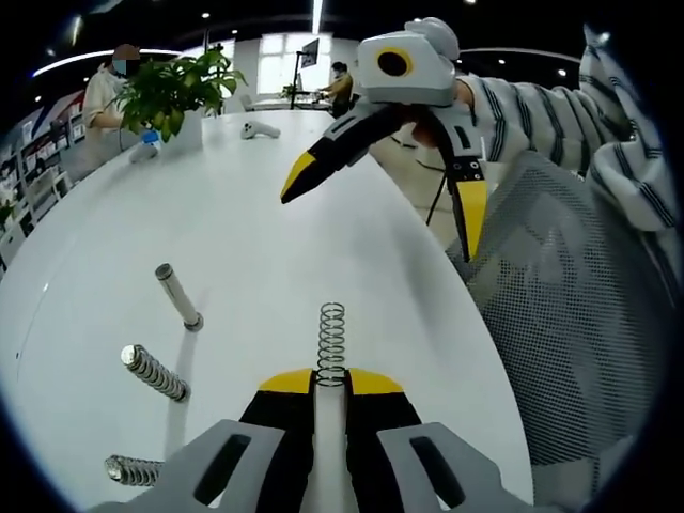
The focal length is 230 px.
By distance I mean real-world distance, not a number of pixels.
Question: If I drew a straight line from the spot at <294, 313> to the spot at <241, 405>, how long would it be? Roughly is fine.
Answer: 8 cm

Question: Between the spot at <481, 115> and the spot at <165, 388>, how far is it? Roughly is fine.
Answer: 33 cm

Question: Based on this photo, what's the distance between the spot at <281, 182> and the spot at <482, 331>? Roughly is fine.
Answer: 34 cm

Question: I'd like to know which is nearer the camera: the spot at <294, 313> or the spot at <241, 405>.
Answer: the spot at <241, 405>

